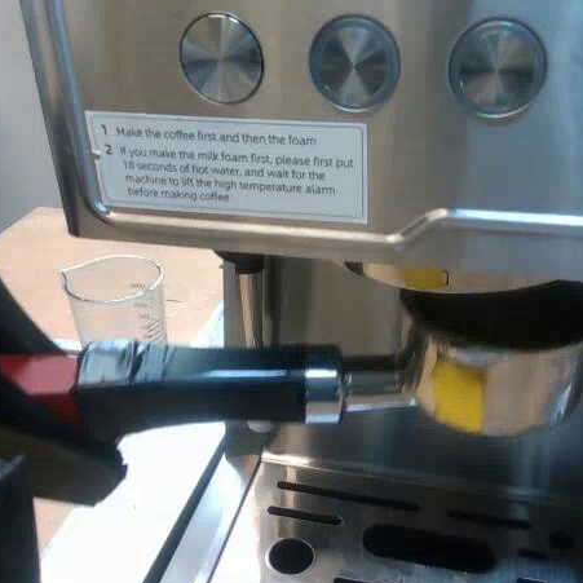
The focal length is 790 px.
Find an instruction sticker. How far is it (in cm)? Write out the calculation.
Pixel: (226, 167)
Edge pixels: (93, 157), (366, 176)
Size in pixels = sqrt((366 - 93)^2 + (176 - 157)^2) = 274 px
Real size ≈ 7.0 cm
Distance = focal length * real size / size in pixels = 790 * 7.0 / 274 = 20.2 cm
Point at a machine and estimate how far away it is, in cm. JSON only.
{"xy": [469, 184], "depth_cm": 18.2}
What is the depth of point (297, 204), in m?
0.194
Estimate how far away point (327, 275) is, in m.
0.326
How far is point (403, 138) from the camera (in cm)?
18.0
